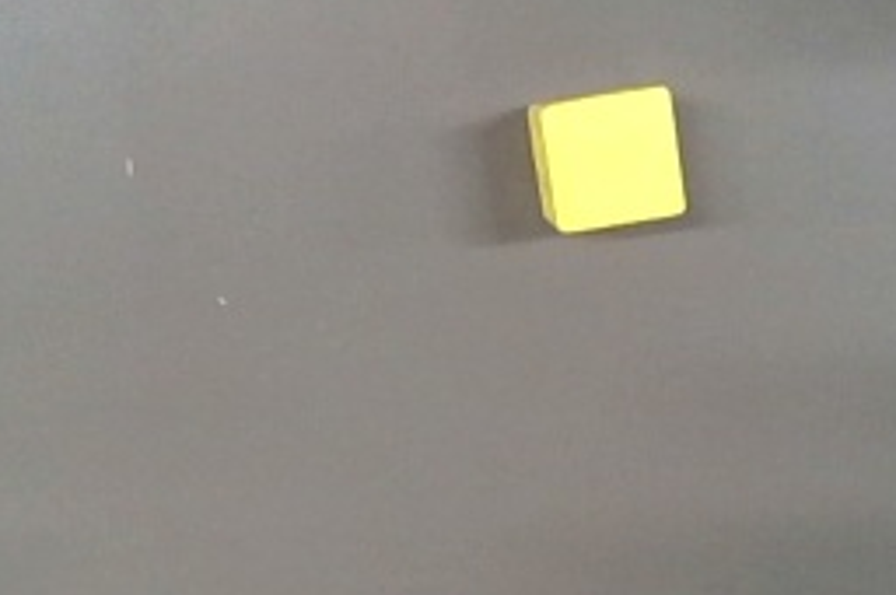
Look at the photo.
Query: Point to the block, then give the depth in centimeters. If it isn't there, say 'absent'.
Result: (607, 155), 51.3 cm
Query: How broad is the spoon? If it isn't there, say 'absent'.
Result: absent
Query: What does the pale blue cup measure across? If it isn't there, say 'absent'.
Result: absent
